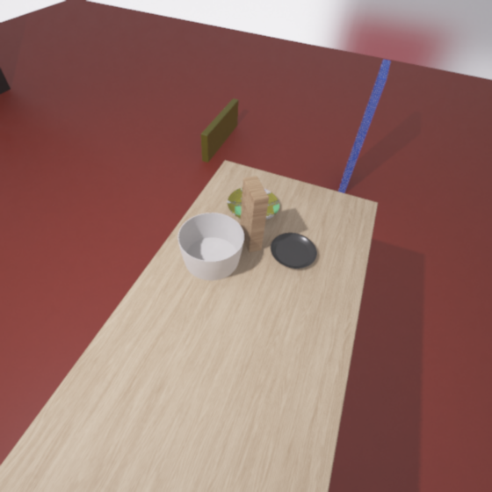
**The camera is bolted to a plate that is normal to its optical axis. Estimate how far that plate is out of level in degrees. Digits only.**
41

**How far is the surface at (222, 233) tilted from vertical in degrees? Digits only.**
7

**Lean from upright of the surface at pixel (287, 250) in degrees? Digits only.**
90

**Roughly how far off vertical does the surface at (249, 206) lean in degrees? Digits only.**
1

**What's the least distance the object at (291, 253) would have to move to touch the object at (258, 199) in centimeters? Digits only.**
2.6

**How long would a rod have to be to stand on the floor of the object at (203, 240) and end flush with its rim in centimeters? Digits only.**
9.8

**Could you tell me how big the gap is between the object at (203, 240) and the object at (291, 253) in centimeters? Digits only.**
9.6

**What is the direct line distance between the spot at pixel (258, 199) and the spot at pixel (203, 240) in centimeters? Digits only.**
26.5

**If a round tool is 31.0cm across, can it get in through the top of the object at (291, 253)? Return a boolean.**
false

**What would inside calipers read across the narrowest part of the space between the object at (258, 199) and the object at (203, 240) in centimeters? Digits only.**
2.4

